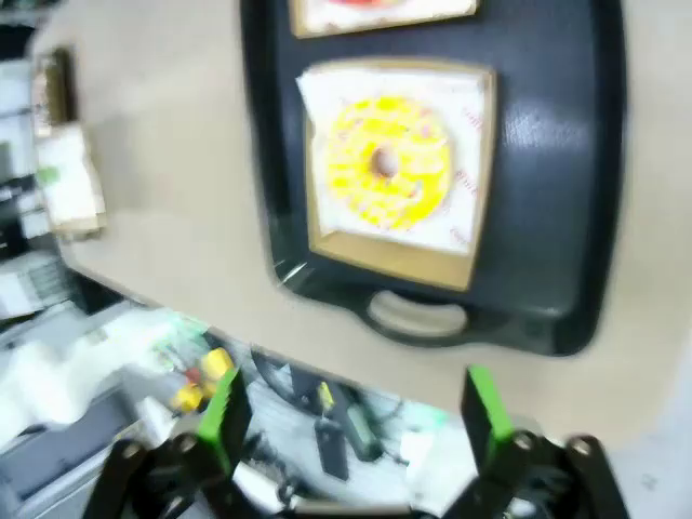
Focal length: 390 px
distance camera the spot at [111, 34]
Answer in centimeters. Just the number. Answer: 43.2
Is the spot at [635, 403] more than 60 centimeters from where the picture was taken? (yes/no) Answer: No.
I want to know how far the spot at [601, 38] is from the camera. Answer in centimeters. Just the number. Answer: 17.3
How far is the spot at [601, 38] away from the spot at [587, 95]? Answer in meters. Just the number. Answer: 0.041
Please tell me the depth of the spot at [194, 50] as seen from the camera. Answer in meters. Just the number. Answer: 0.361
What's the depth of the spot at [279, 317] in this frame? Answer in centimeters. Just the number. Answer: 44.5
